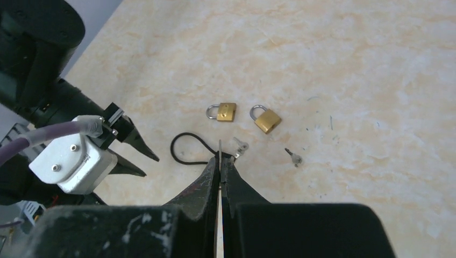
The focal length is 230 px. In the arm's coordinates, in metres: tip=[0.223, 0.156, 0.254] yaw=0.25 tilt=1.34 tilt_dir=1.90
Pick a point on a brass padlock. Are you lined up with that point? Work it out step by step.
Brass padlock: pixel (268, 121)
Going straight down, the gripper lands at: (275, 210)
Error right in the image: about 0.003 m
Error up in the image: about 0.144 m
Image right, in the arm's axes = (cos(yaw), sin(yaw)) = (cos(0.25), sin(0.25)) = (0.969, 0.247)
Image up, in the arm's axes = (-sin(yaw), cos(yaw)) = (-0.247, 0.969)
Move = error right * image right + error up * image up = 0.003 * (0.969, 0.247) + 0.144 * (-0.247, 0.969) = (-0.033, 0.140) m
Target = tip + move = (0.223, 0.156) + (-0.033, 0.140) = (0.190, 0.296) m
Distance to move = sqrt((-0.033)^2 + 0.140^2) = 0.144 m
Lined up (within 0.02 m)? 0.144 >= 0.02, so no
